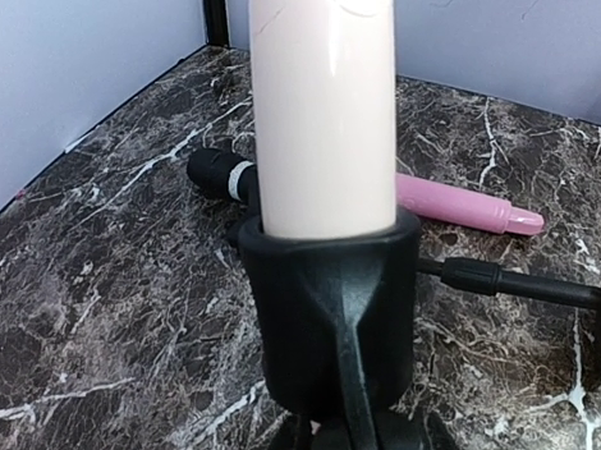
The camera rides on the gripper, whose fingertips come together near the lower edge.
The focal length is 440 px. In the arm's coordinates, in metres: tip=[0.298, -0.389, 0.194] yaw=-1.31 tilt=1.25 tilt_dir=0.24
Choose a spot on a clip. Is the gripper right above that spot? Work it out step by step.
Clip: pixel (327, 315)
Going straight down, the gripper lands at: (363, 433)
Offset right in the picture ≈ -0.008 m
Offset up in the picture ≈ 0.017 m
Picture right, in the arm's axes = (cos(yaw), sin(yaw)) = (cos(-1.31), sin(-1.31)) = (0.258, -0.966)
Picture up, in the arm's axes = (-sin(yaw), cos(yaw)) = (0.966, 0.258)
Move = offset right * picture right + offset up * picture up = -0.008 * (0.258, -0.966) + 0.017 * (0.966, 0.258) = (0.014, 0.012) m
New position = tip + move = (0.298, -0.389) + (0.014, 0.012) = (0.312, -0.377) m
Distance to move = sqrt(0.014^2 + 0.012^2) = 0.018 m
Lined up (within 0.02 m)? 0.018 < 0.02, so yes
